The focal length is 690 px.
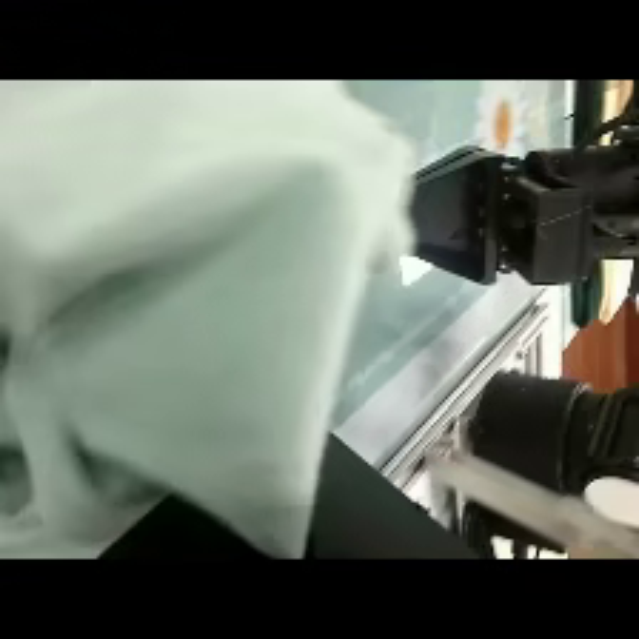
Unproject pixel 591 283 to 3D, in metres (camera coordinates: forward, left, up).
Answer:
(0.858, -0.368, 0.059)

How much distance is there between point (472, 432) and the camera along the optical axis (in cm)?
56.5

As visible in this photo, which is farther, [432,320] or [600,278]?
[600,278]

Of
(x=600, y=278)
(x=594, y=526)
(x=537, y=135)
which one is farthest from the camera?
(x=600, y=278)

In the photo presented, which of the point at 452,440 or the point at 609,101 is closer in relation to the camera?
the point at 452,440

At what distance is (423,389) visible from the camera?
51.5 centimetres

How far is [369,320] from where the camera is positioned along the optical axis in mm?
437

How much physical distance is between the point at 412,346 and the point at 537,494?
13.1 cm

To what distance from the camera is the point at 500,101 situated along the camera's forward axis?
573 mm

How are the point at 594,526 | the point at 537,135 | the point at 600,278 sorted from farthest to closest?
the point at 600,278
the point at 537,135
the point at 594,526

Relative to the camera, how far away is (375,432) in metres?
0.460

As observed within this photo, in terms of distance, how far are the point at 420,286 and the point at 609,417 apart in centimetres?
17.3

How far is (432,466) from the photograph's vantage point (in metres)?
0.508

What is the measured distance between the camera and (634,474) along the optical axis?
1.530ft

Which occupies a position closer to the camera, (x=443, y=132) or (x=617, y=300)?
(x=443, y=132)

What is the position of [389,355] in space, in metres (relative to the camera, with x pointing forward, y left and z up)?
(0.465, -0.062, -0.017)

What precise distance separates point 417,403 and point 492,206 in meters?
0.205

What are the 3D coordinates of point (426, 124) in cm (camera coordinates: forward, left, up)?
(46.9, -8.8, 14.2)

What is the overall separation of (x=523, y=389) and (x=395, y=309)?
179 mm

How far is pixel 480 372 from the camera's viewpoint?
59.5cm

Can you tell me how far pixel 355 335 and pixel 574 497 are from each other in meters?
0.227

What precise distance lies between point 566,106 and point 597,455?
0.401m

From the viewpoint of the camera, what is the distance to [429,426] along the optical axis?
52.2 cm
